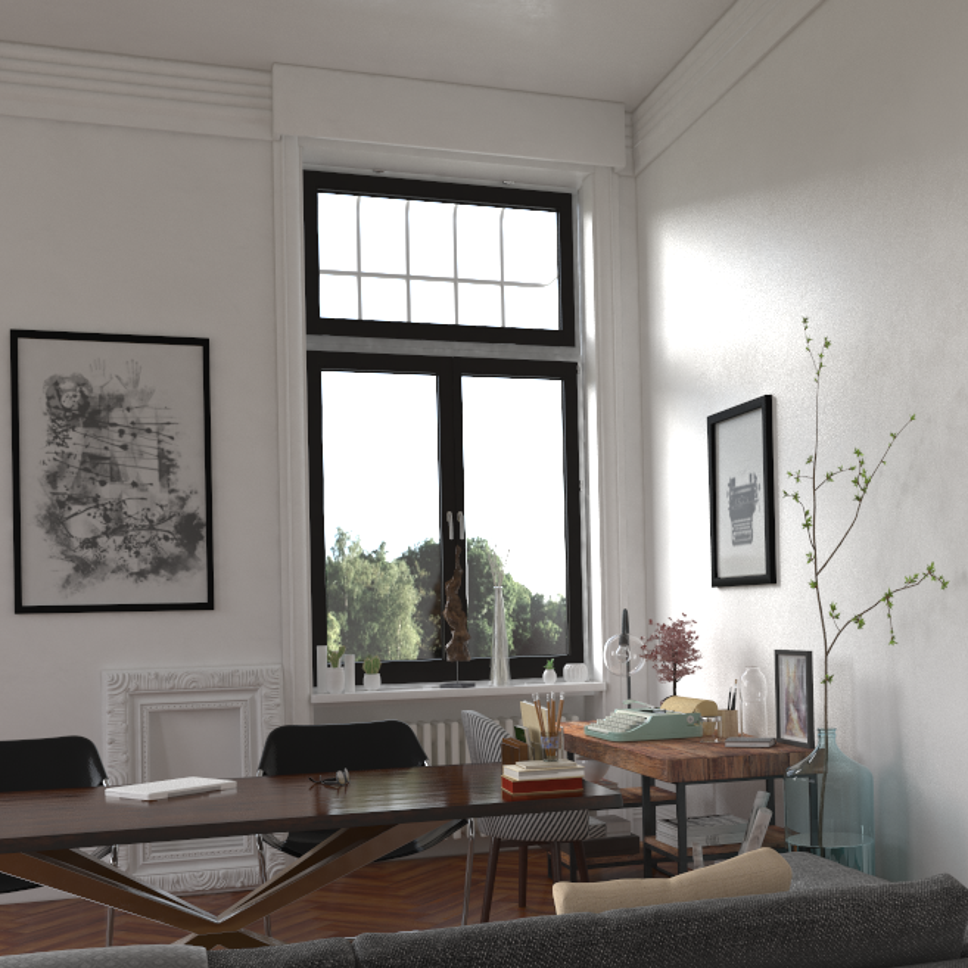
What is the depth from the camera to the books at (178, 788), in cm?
409.0
